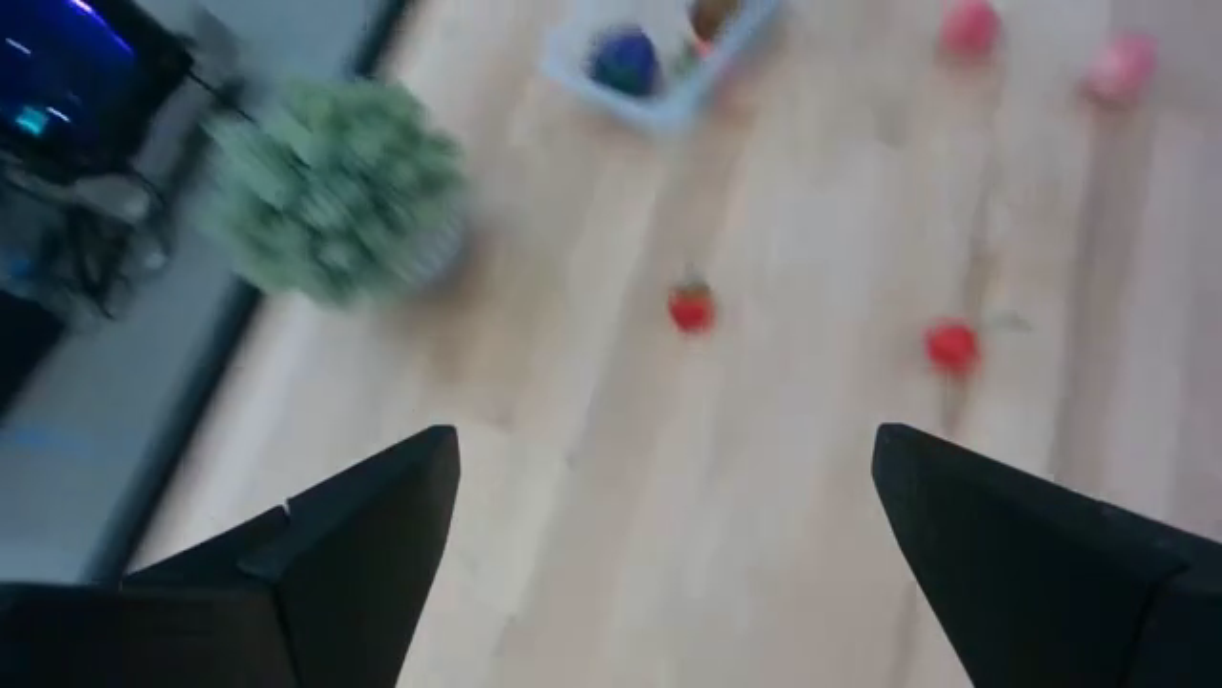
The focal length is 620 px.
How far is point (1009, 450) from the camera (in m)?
0.30
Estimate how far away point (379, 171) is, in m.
0.34
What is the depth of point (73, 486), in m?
1.75
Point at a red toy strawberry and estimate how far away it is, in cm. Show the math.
Pixel: (694, 308)
Edge pixels: (683, 282), (700, 331)
Apparent size = √((700 − 683)² + (331 − 282)²) = 52 px
Real size ≈ 3.2 cm
Distance from the camera = focal length × real size ÷ apparent size = 620 × 3.2 ÷ 52 = 38.2 cm
